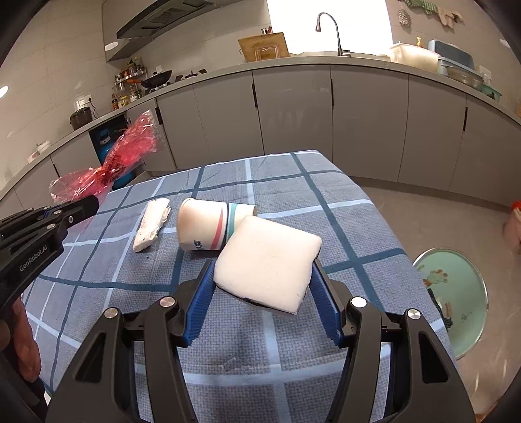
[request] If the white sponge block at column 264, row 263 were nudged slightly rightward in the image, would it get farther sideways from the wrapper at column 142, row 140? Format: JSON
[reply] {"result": "yes"}
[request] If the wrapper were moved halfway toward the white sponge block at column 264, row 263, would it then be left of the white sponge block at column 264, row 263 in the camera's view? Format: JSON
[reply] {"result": "yes"}
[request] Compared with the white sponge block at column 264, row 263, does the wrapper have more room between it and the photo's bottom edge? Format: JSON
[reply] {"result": "yes"}
